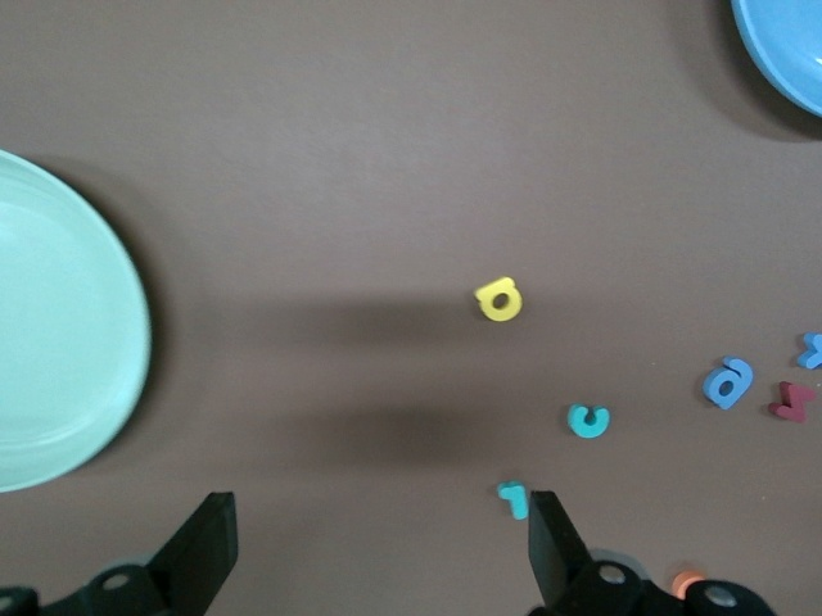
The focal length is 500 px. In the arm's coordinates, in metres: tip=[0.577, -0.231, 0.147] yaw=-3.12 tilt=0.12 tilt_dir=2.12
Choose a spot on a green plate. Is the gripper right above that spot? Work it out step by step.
Green plate: pixel (53, 334)
Going straight down, the gripper lands at: (383, 364)
Offset right in the picture ≈ -0.194 m
Offset up in the picture ≈ 0.028 m
Picture right, in the arm's axes = (cos(yaw), sin(yaw)) = (cos(-3.12), sin(-3.12)) = (-1.000, -0.022)
Picture up, in the arm's axes = (-sin(yaw), cos(yaw)) = (0.022, -1.000)
Move = offset right × picture right + offset up × picture up = -0.194 × (-1.000, -0.022) + 0.028 × (0.022, -1.000) = (0.195, -0.024) m
New position = tip + move = (0.577, -0.231) + (0.195, -0.024) = (0.772, -0.255) m
Distance to move = √(0.195² + (-0.024)²) = 0.196 m
Lined up (within 0.02 m)? 0.196 ≥ 0.02, so no
